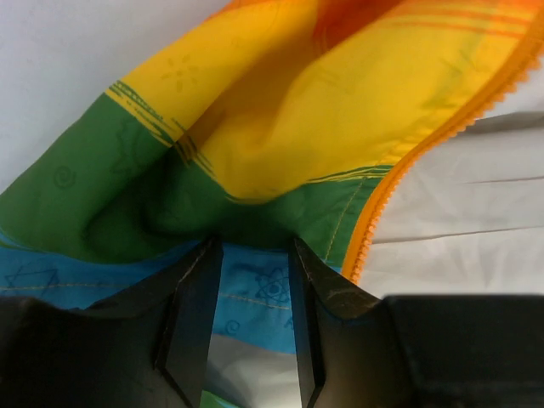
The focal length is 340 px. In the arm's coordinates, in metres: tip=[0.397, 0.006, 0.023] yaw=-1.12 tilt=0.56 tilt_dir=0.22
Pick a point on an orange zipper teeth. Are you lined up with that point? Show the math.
Orange zipper teeth: at (358, 254)
Where the gripper would land: (253, 244)
Gap right in the image ≈ 0.044 m
Gap up in the image ≈ -0.003 m
Image right, in the arm's axes = (cos(yaw), sin(yaw)) = (cos(-1.12), sin(-1.12)) = (0.436, -0.900)
Image up, in the arm's axes = (-sin(yaw), cos(yaw)) = (0.900, 0.436)
Move = gap right × image right + gap up × image up = 0.044 × (0.436, -0.900) + (-0.003) × (0.900, 0.436) = (0.016, -0.041) m
Goal = tip + move = (0.397, 0.006) + (0.016, -0.041) = (0.413, -0.035) m
Distance to move = √(0.016² + (-0.041)²) = 0.044 m
Lined up (within 0.02 m)? 0.044 ≥ 0.02, so no
